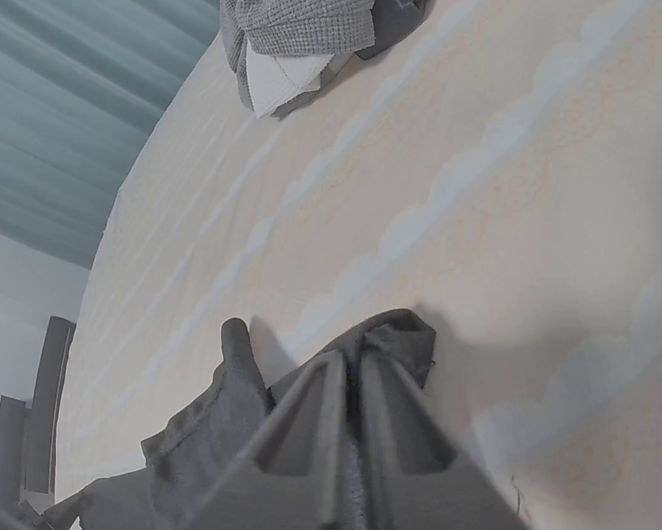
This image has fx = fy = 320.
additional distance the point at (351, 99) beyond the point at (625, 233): 108 mm.
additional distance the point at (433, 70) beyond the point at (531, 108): 38 mm.
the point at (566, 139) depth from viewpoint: 82 mm.
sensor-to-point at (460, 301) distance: 100 mm.
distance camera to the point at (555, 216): 82 mm.
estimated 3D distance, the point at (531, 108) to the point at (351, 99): 111 mm.
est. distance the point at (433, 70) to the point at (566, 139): 78 mm.
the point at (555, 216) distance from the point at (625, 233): 21 mm.
